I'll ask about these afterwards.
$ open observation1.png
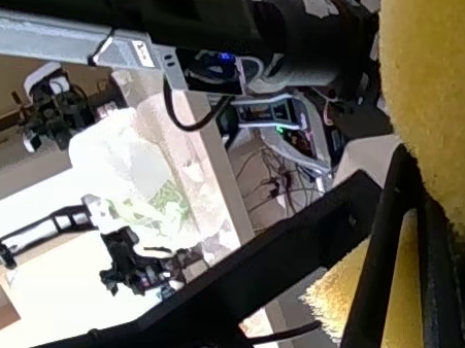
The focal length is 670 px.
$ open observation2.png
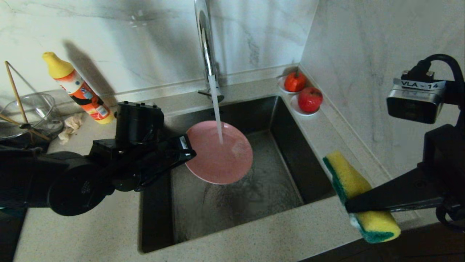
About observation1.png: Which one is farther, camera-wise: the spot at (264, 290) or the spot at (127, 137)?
The more distant is the spot at (127, 137).
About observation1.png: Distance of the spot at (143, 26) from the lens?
It's roughly 484 millimetres from the lens.
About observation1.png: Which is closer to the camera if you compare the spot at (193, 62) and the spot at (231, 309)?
The spot at (231, 309) is the nearer one.
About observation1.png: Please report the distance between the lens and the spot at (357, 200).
305 millimetres or so.
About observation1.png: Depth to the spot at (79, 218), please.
2458 millimetres from the camera.
